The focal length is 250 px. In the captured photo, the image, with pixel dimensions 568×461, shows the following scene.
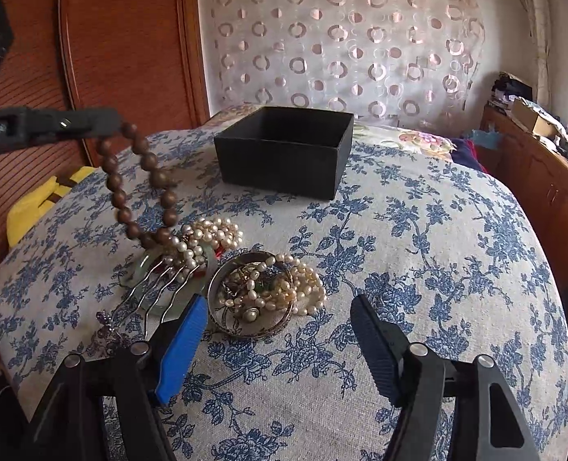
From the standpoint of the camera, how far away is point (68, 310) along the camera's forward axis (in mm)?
150

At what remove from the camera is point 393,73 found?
1.568 meters

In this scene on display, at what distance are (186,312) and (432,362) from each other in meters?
0.093

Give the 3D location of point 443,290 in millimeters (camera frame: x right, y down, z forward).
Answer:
(123, 45, 161)

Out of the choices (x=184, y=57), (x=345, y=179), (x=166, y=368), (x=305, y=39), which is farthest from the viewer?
(x=305, y=39)

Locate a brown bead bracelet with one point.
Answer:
(138, 188)

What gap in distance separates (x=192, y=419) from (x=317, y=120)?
33.9cm

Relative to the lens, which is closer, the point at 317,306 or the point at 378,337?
the point at 378,337

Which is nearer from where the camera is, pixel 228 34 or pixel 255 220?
pixel 255 220

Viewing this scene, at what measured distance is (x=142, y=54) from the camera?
2.611 ft

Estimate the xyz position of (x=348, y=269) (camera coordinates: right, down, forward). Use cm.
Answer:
(4.8, 2.9, 18.3)

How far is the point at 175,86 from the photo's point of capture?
107.8 centimetres

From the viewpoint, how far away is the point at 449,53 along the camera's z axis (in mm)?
1240

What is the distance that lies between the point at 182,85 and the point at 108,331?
1.393 metres

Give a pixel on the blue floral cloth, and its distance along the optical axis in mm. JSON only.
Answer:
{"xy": [422, 246], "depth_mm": 196}

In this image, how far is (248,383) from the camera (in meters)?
0.123

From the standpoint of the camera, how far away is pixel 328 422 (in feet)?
0.340

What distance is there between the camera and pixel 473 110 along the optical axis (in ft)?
4.764

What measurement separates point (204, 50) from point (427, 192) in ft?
8.000

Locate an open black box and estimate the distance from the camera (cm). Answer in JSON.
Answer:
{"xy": [287, 150], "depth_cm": 22.3}
